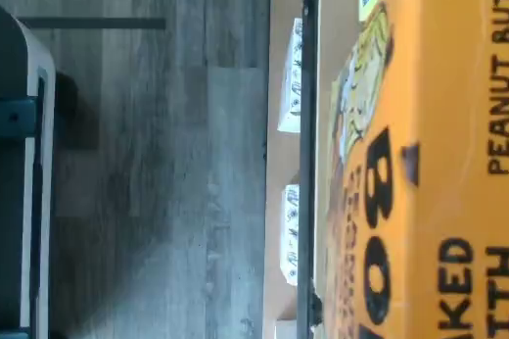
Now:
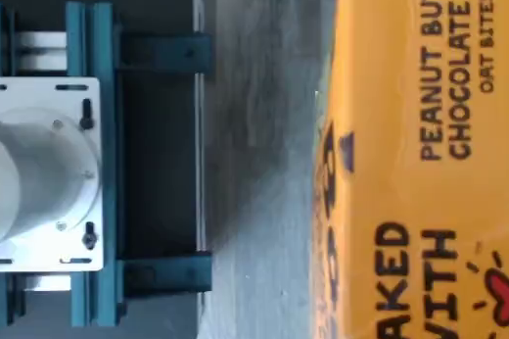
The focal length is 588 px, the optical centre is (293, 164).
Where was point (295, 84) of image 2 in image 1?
[180, 153]
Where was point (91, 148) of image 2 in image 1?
out of view
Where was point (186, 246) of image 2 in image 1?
[10, 322]
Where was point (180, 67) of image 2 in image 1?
[5, 131]
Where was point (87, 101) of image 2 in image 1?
out of view
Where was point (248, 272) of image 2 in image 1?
out of view
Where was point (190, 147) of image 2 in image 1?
[17, 214]
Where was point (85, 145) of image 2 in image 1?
out of view
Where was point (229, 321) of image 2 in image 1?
out of view
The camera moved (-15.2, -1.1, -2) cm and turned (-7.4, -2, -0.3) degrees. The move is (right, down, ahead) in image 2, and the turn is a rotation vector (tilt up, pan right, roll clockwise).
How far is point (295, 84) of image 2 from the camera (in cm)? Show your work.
In image 1: (180, 153)
Lens distortion: small
With the camera's turn undone = (180, 153) rotated by (7.4, 2, 0.3) degrees = (200, 76)
Disparity in x = 200 − 295 = -95 px
Pixels from centre = 200 − 293 = -93 px
Depth = (focal length × move right − pixels from centre × move ahead) ÷ disparity = (588 × (-15.2) − (-93) × (-2)) ÷ (-95) = (-8937.6 − 186) ÷ (-95) = -9123.6 ÷ (-95) = 96.0 cm
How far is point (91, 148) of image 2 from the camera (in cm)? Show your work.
In image 1: out of view, so can't triangulate
Depth ≈ 56.2 cm
